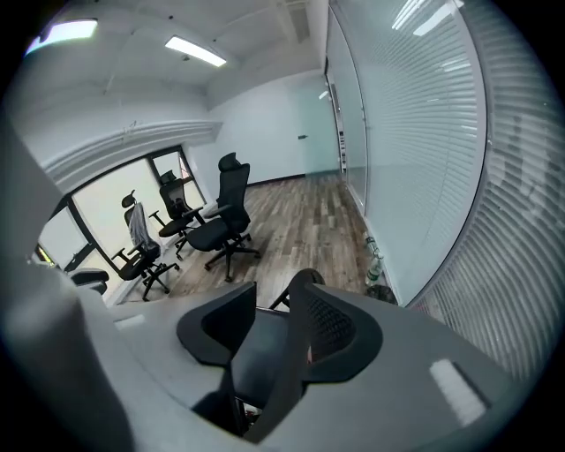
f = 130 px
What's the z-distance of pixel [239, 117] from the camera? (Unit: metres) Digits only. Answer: 2.62
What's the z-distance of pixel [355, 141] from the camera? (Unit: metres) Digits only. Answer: 1.27
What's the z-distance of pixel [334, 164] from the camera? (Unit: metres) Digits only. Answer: 2.80
